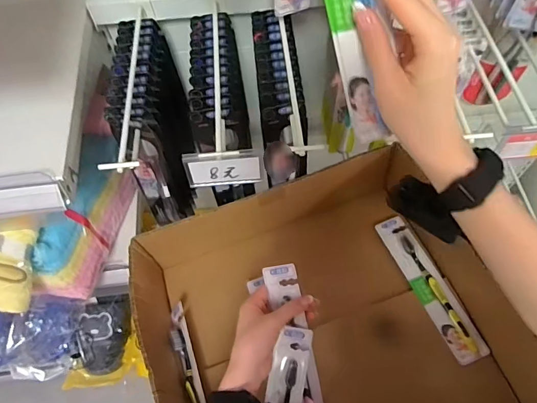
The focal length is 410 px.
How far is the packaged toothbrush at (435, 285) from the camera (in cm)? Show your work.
Edges: (388, 219), (477, 360)
Real size across the view ≈ 23.7 cm
Size in the image = √((477 - 388)² + (360 - 219)²) = 167 px
Distance from the camera = focal length × real size / size in the image = 410 × 23.7 / 167 = 58.2 cm
